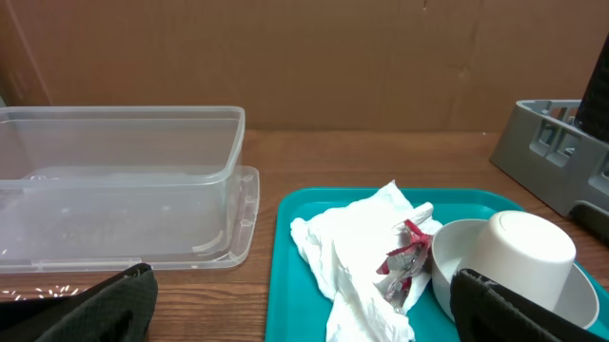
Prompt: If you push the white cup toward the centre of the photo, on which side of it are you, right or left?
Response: right

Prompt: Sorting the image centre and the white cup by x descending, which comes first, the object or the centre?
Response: the object

